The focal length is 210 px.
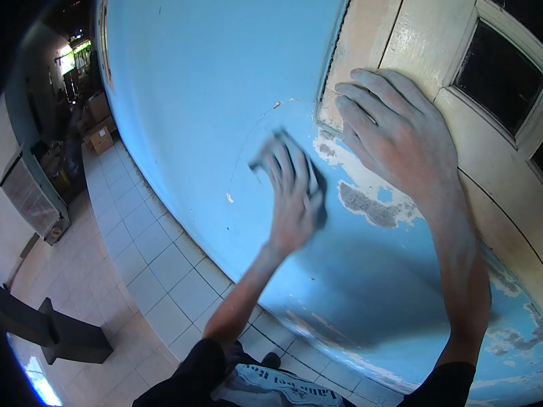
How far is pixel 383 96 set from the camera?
0.13 metres

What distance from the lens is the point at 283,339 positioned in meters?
1.21

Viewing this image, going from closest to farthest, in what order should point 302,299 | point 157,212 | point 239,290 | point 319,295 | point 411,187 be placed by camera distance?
point 411,187
point 239,290
point 319,295
point 302,299
point 157,212

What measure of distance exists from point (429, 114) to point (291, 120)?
0.581 feet

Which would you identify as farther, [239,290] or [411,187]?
[239,290]

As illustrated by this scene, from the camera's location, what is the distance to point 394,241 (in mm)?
252

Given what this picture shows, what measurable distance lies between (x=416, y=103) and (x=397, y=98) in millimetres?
18

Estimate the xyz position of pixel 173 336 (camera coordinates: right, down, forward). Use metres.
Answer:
(-0.787, 0.989, 1.225)

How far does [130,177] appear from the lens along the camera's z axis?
201.6cm

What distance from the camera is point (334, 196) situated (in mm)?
287

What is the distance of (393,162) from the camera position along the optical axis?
138mm

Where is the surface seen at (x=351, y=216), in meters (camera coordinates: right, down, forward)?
(0.115, 0.018, 0.288)

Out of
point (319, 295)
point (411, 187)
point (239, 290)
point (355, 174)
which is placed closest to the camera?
point (411, 187)

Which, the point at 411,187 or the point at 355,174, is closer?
the point at 411,187

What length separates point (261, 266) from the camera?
0.33m

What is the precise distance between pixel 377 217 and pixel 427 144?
146mm

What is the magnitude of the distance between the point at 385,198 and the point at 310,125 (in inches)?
5.07

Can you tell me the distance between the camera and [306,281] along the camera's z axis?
0.55m

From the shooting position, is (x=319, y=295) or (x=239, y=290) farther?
(x=319, y=295)

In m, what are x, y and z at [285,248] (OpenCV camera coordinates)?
(0.020, 0.071, 0.321)

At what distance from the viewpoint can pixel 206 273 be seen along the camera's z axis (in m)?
1.47

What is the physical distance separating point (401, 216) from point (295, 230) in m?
0.15

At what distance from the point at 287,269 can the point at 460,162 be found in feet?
1.73
